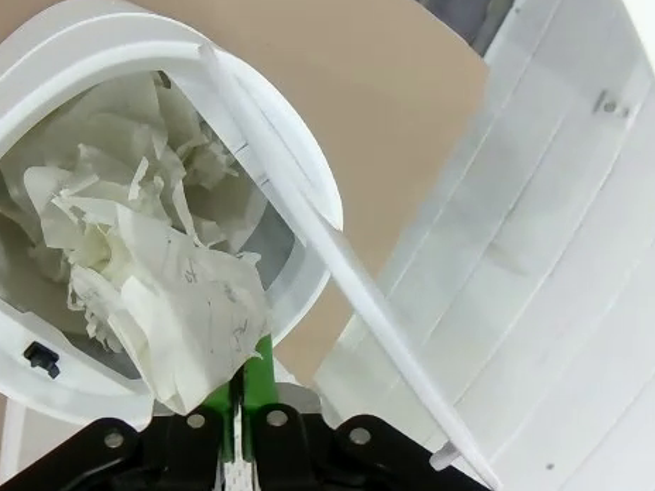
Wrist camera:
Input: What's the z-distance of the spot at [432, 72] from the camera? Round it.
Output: 35 cm
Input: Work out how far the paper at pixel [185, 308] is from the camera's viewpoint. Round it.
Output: 12 cm
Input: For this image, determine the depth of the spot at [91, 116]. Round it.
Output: 17 cm
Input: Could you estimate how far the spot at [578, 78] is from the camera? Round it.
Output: 128 cm
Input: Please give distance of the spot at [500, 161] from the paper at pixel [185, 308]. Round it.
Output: 144 cm
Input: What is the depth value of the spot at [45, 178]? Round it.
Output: 16 cm
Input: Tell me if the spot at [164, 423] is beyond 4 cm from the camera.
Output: yes
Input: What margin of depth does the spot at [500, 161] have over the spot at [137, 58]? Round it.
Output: 131 cm
